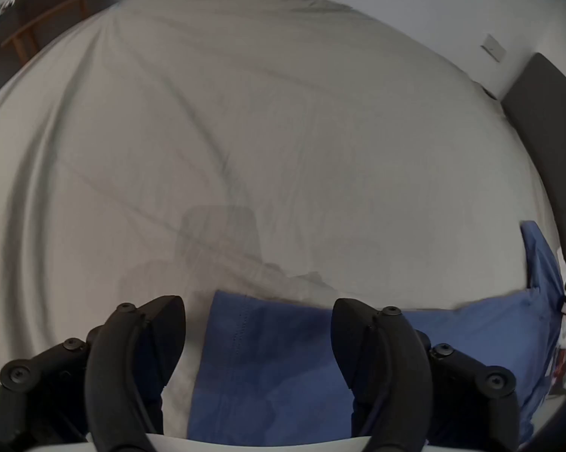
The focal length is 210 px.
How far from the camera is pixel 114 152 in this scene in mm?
129

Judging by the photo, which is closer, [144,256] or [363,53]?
[144,256]

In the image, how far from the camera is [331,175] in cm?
16.5

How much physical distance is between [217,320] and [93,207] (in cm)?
11.6

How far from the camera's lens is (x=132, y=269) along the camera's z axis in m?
0.11

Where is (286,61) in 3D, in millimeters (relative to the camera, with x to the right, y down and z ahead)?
(10, -212, 223)

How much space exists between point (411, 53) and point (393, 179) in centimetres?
58.1

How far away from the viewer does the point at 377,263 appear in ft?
0.48

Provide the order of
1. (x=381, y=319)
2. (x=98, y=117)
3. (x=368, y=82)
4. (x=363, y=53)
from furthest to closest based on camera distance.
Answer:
1. (x=363, y=53)
2. (x=368, y=82)
3. (x=98, y=117)
4. (x=381, y=319)

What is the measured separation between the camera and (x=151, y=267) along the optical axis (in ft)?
0.36

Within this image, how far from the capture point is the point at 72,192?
109 millimetres

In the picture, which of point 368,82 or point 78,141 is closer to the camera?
point 78,141

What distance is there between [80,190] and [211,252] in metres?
0.12

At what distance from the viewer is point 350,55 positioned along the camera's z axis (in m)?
0.28

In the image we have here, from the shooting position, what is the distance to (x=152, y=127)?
0.476ft

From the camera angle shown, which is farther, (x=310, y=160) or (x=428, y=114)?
(x=428, y=114)

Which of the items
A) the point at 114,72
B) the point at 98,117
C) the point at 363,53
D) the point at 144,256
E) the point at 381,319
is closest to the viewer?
the point at 381,319

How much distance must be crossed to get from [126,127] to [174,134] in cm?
5.1

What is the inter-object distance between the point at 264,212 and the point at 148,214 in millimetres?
78

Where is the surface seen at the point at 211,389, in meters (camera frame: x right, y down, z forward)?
(-0.039, 0.098, 0.099)

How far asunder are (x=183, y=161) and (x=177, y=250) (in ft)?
0.22

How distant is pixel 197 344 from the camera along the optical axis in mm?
104

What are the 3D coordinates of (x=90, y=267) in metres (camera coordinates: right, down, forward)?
(-0.121, 0.031, 0.098)
